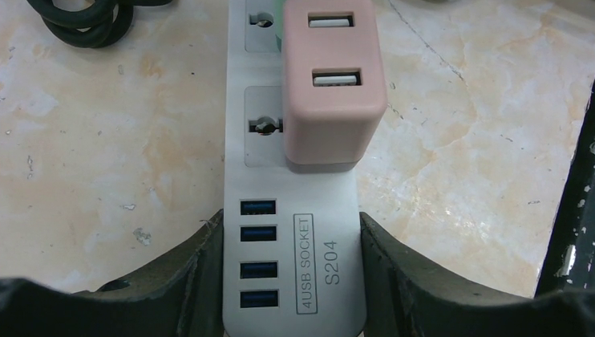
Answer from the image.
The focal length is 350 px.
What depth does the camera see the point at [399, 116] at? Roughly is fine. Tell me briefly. 17 centimeters or so.
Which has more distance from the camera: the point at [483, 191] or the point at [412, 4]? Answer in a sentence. The point at [412, 4] is further.
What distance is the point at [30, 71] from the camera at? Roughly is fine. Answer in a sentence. I'd say 17 centimeters.
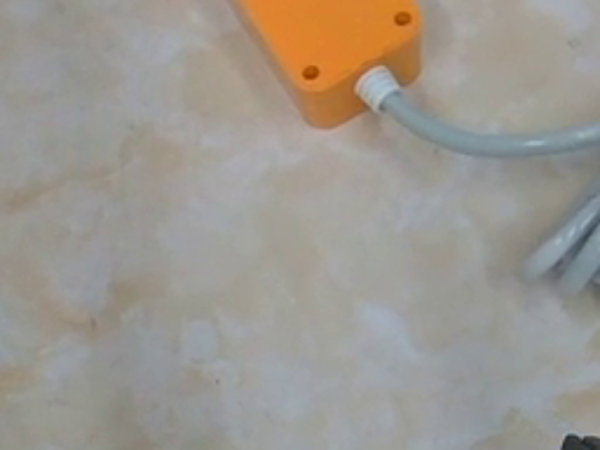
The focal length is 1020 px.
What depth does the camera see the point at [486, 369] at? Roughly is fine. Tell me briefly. 34 centimeters or so.
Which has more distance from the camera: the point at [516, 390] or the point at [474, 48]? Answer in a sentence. The point at [474, 48] is further.
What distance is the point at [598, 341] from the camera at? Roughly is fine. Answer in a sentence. I'd say 33 centimeters.
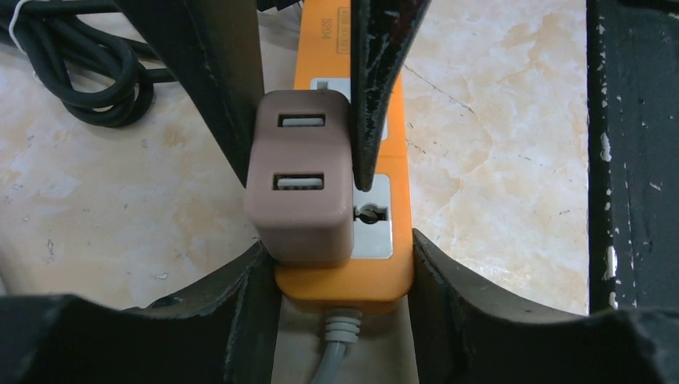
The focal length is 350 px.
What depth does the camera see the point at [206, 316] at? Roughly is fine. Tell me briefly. 6 centimeters or so.
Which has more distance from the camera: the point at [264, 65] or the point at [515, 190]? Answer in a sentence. The point at [264, 65] is further.
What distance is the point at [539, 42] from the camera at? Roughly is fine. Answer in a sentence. I'd say 22 centimeters.
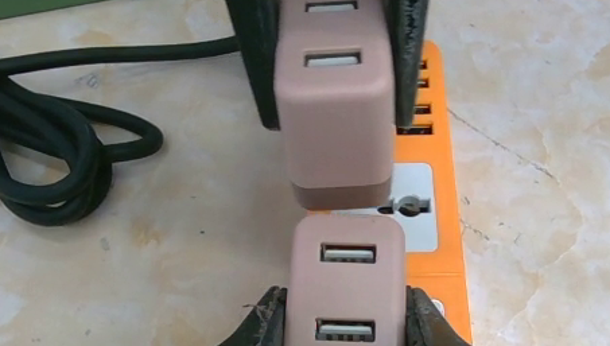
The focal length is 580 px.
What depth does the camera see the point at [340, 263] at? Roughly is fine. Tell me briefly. 13 centimeters or so.
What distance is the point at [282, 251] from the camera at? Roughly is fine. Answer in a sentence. I'd say 21 centimeters.
